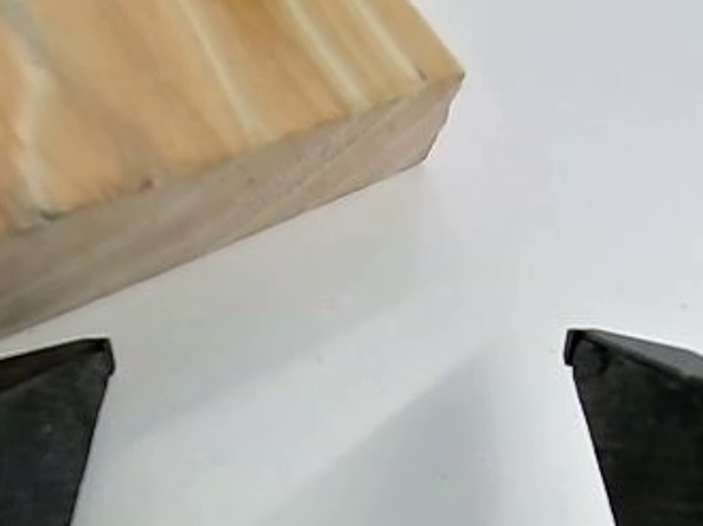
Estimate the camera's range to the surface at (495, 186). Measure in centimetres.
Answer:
14.0
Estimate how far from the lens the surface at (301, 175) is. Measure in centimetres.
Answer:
11.9
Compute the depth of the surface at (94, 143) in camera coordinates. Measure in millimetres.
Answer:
94
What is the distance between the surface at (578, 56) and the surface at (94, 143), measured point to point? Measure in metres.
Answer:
0.121
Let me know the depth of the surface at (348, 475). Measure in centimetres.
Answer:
10.5
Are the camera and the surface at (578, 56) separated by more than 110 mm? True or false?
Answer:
True
